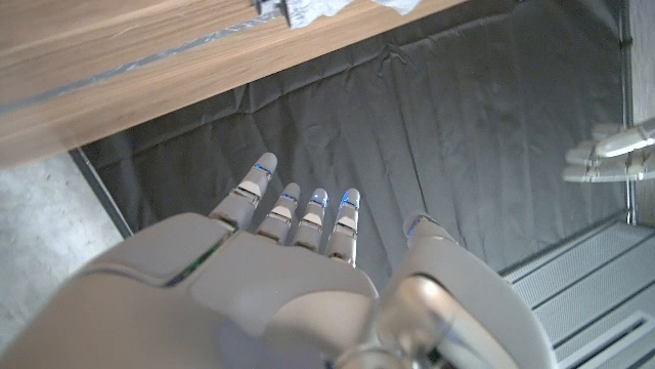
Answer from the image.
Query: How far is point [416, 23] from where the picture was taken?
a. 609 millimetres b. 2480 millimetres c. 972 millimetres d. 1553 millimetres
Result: a
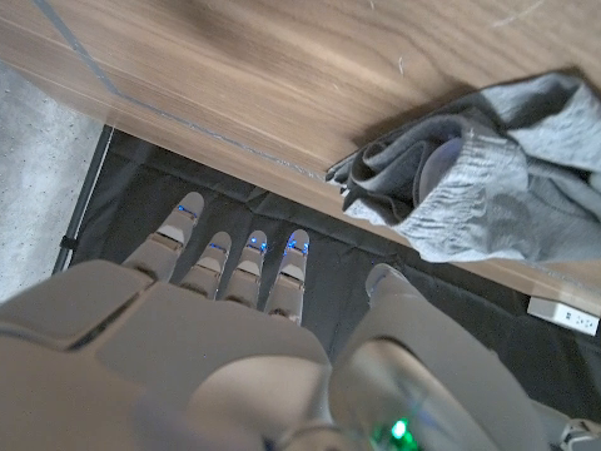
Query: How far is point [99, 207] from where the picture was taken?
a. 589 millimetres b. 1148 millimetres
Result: a
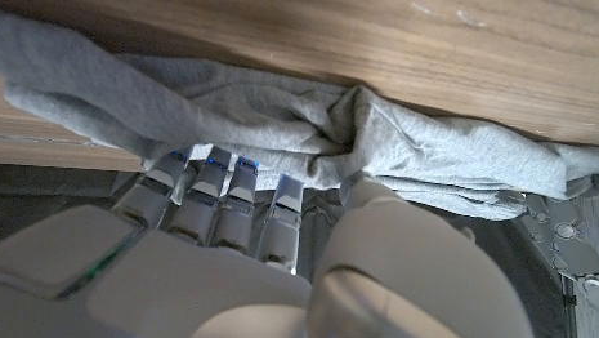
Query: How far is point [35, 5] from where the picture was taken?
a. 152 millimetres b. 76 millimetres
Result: b
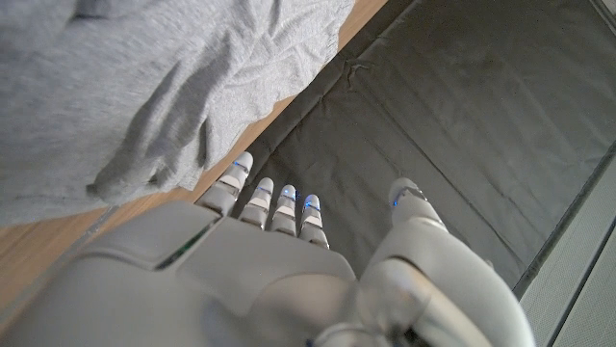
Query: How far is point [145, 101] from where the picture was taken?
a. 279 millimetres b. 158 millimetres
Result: b
